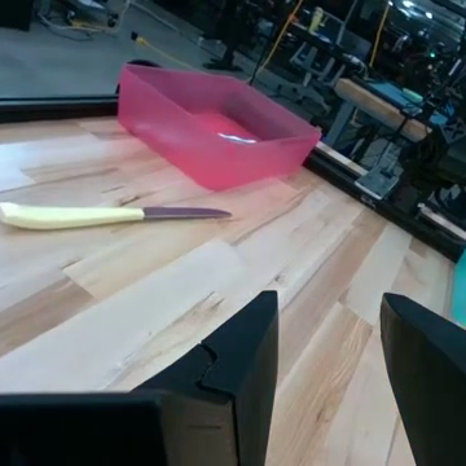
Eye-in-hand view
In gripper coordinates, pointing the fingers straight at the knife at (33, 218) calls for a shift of 19.9 cm left and 3.5 cm down.
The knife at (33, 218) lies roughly 27.8 cm from the fingertips.
